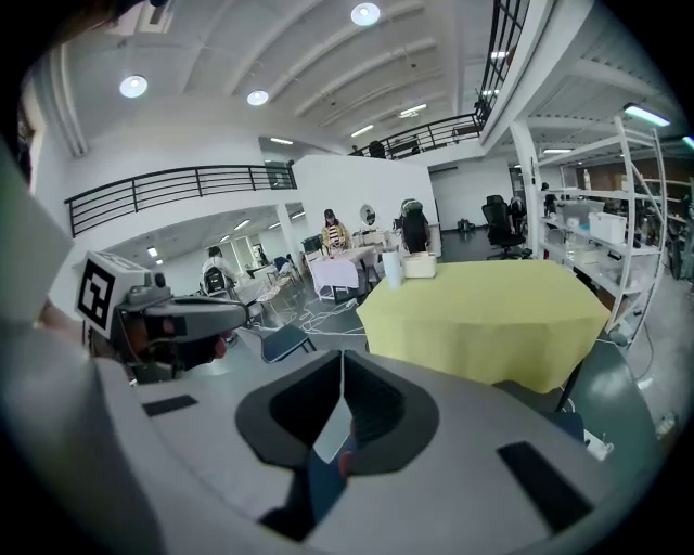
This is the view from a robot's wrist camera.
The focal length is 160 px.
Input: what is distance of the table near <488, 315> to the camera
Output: about 0.51 meters
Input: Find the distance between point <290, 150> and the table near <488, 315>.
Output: about 8.94 meters
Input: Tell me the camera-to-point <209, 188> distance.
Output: about 3.25 meters
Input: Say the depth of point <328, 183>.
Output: about 4.68 meters
